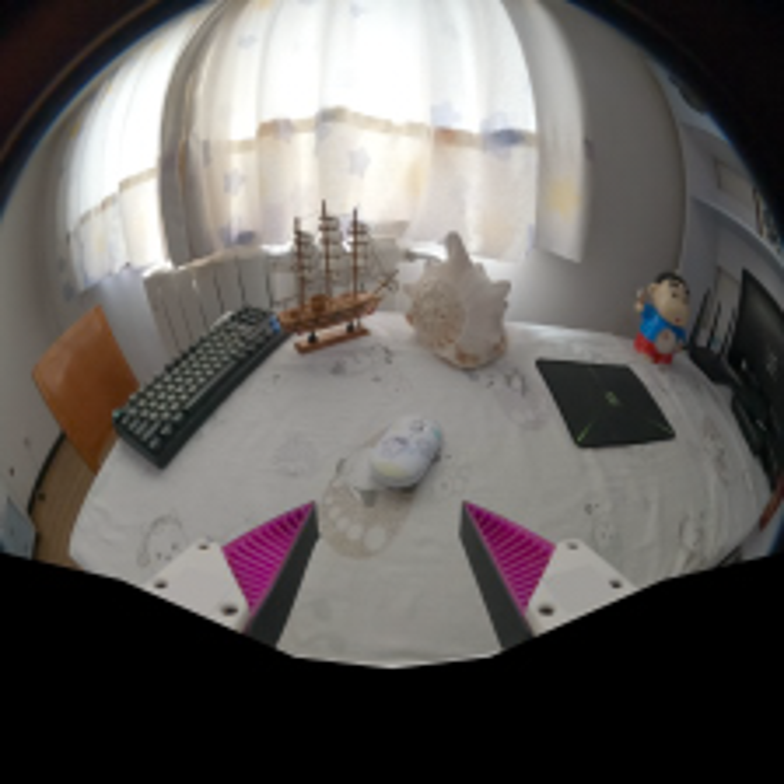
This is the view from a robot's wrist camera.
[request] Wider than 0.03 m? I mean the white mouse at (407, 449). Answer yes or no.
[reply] yes
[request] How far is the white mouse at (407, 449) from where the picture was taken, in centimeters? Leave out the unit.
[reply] 30.9
